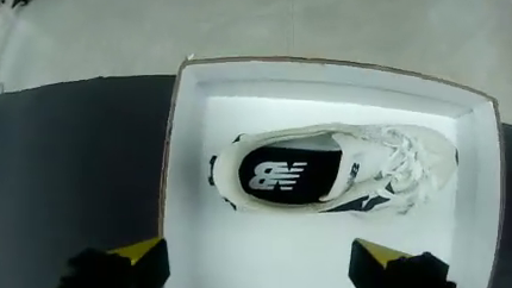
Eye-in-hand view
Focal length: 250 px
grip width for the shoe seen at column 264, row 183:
7.4 centimeters
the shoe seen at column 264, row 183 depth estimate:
25.8 centimeters
